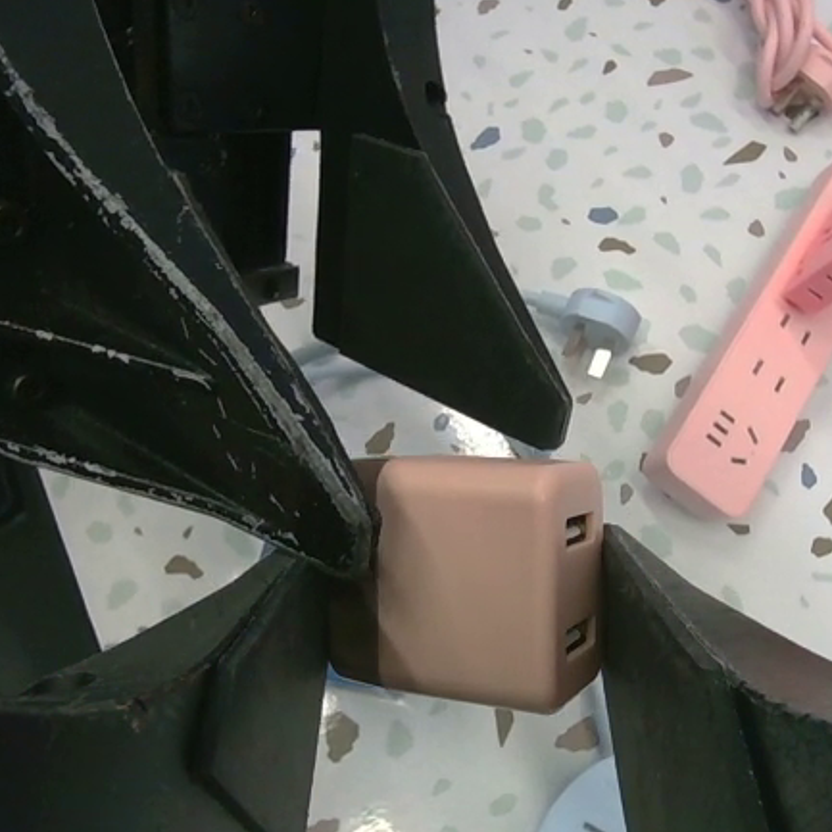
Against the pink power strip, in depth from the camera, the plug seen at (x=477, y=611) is closer.
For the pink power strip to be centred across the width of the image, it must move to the left.
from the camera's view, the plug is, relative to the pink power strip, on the left.
